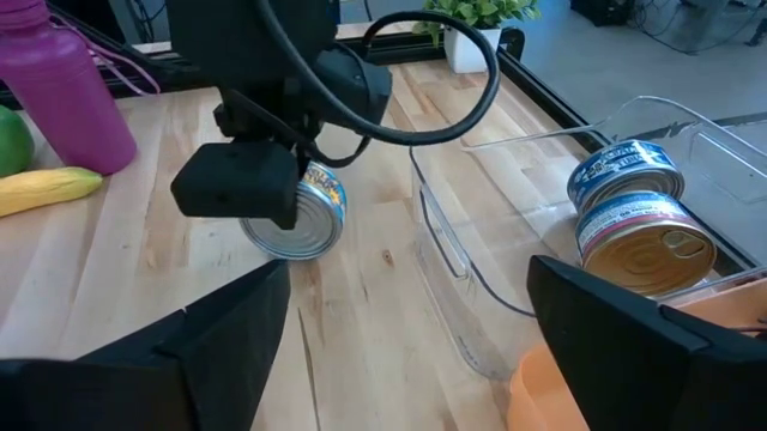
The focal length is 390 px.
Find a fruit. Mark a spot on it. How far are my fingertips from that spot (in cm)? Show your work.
Where the fingertips would meet: pixel (419, 279), depth ≈ 10.9 cm
Fruit: pixel (32, 189), depth ≈ 37.1 cm
Forward = object depth - fingertip depth = 37.1 - 10.9 = 26.2 cm
Right of the fingertips ≈ -34.6 cm
Down from the fingertips ≈ -4.0 cm
Total distance = sqrt(forward^2 + right^2 + down^2) = sqrt(26.2^2 + (-34.6)^2 + (-4.0)^2) = 43.6 cm
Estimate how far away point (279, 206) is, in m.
0.207
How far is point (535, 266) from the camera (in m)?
0.106
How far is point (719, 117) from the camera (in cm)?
212.1
